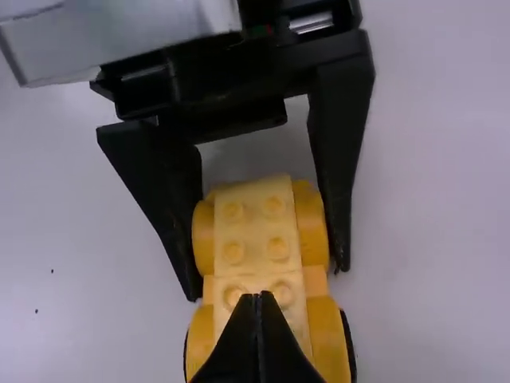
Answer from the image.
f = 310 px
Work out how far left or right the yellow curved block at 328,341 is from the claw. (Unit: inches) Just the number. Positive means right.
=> 0.9
